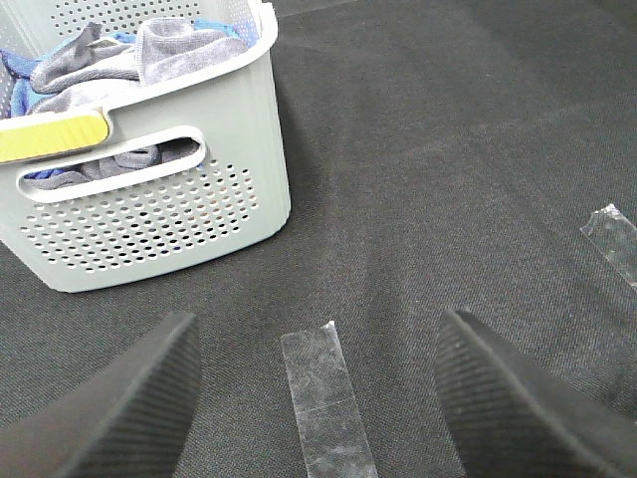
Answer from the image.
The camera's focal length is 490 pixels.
The range from the camera to the slate-grey towel at pixel (119, 59) is 467 mm.
The bright blue cloth at pixel (20, 71) is at a depth of 506 mm.
Looking at the surface at (471, 210) and the pale grey perforated basket at pixel (169, 218), the camera sits closer to the pale grey perforated basket at pixel (169, 218).
The distance from the camera to the surface at (581, 193) comes out to 457 mm.
Weighing the surface at (266, 123) against the surface at (530, 15) for camera distance, the nearer is the surface at (266, 123).
The pale grey perforated basket at pixel (169, 218) lies at a distance from the bright blue cloth at pixel (20, 71) of about 270 mm.
The distance of the surface at (257, 344) from the surface at (471, 210) is about 228 mm.
In camera coordinates, the surface at (358, 39) has a depth of 659 mm.
